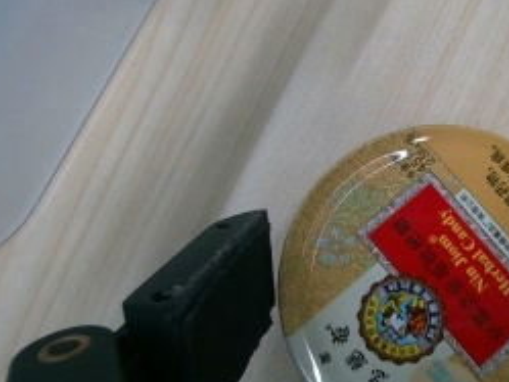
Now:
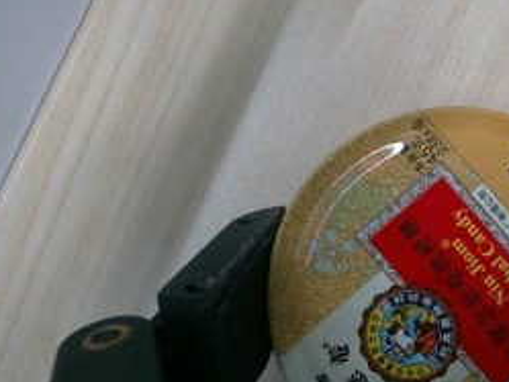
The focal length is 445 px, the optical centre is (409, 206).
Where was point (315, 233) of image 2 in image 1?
[321, 230]
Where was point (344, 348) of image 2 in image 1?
[345, 329]
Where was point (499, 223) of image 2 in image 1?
[479, 222]
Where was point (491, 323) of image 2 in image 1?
[472, 308]
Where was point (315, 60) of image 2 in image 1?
[326, 90]
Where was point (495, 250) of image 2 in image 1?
[475, 244]
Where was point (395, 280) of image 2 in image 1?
[390, 270]
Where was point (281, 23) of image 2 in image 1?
[297, 58]
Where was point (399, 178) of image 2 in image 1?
[394, 184]
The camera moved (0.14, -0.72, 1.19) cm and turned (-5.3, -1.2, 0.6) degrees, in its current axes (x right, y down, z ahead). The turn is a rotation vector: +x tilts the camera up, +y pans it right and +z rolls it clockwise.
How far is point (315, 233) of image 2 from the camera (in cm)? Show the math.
Same point in image 1: (321, 230)
Lens distortion: small
Corrected for the turn = (321, 230) rotated by (5.3, 1.2, -0.6) degrees = (331, 190)
Parallax in y = 190 - 233 = -43 px
Pixels from centre = 190 - 206 = -16 px
Depth = (focal length × move down - pixels from centre × move ahead) / parallax = (445 × (-0.72) - (-16) × 1.19) / (-43) = (-320.4 - (-19.04)) / (-43) = -301.36 / (-43) = 7.0 cm
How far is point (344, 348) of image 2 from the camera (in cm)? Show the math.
Same point in image 1: (345, 329)
Lens distortion: small
Corrected for the turn = (345, 329) rotated by (5.3, 1.2, -0.6) degrees = (357, 286)
Parallax in y = 286 - 348 = -62 px
Pixels from centre = 286 - 206 = 80 px
Depth = (focal length × move down - pixels from centre × move ahead) / parallax = (445 × (-0.72) - 80 × 1.19) / (-62) = (-320.4 - 95.2) / (-62) = -415.6 / (-62) = 6.7 cm
